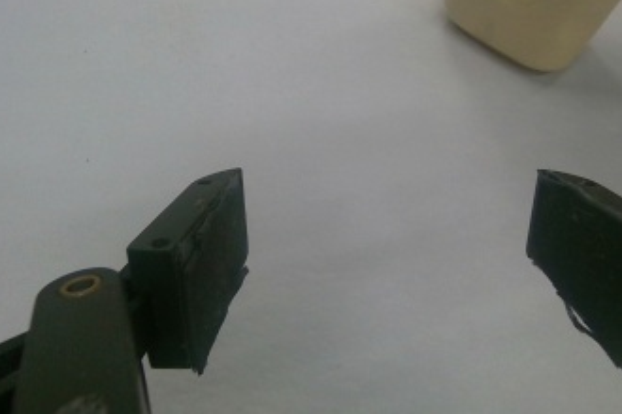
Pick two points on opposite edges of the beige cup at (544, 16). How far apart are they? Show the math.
Actual size ~ 7.9 cm
Endpoints: (449, 16), (607, 16)
Size in the image = 607 - 449 = 158 px
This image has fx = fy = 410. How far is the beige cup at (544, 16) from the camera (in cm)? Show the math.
Distance from the camera = focal length * actual size / size in the image = 410 * 7.9 / 158 = 20.5 cm
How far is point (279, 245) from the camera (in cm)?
15.1
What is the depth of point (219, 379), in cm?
12.3
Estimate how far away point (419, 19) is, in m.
0.245
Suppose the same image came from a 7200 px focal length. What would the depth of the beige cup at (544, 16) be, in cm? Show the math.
Distance from the camera = focal length * actual size / size in the image = 7200 * 7.9 / 158 = 360.0 cm
